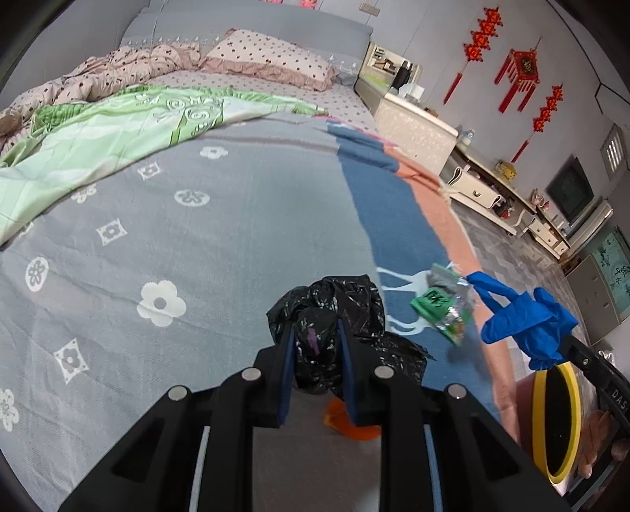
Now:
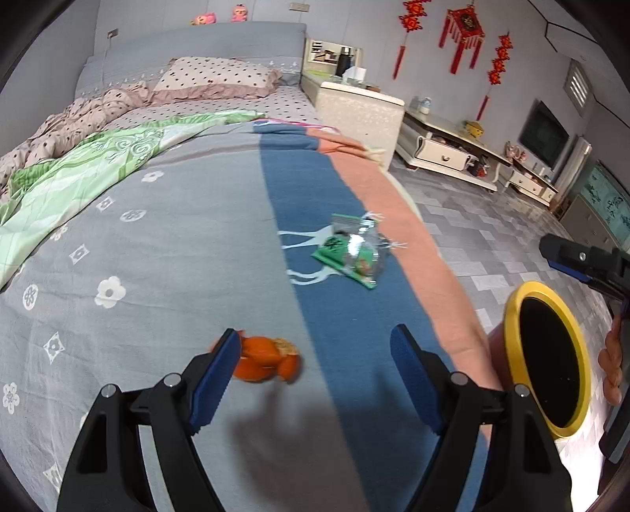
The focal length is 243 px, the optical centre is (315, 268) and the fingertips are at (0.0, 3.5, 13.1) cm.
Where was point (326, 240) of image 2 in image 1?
[427, 291]
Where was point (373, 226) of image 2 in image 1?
[468, 285]
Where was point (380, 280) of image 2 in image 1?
[466, 340]
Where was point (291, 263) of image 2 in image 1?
[390, 308]
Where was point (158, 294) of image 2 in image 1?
[234, 319]
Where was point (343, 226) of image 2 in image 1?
[446, 281]
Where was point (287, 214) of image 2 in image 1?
[384, 248]
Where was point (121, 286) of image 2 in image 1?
[179, 298]
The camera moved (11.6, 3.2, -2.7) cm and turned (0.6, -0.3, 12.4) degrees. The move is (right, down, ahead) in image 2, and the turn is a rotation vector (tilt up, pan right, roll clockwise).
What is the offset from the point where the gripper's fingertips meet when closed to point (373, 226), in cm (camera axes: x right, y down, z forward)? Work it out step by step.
Same point in image 1: (468, 285)
Lens distortion: too large to triangulate
Estimated depth ≈ 26.4 cm
Right of the camera ≈ 6.6 cm
Down from the camera ≈ -4.7 cm
From the fingertips = (right, down, depth) - fingertips = (6.6, -4.7, 26.4) - (0.0, 3.5, 13.1) = (6.6, -8.2, 13.3) cm
Between the fingers? no
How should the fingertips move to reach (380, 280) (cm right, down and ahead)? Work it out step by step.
Same point in image 1: (466, 340)
Lens distortion: too large to triangulate
Estimated depth ≈ 26.5 cm
Right of the camera ≈ 7.3 cm
Down from the camera ≈ 1.3 cm
From the fingertips = (right, down, depth) - fingertips = (7.3, 1.3, 26.5) - (0.0, 3.5, 13.1) = (7.3, -2.2, 13.4) cm
Between the fingers? no
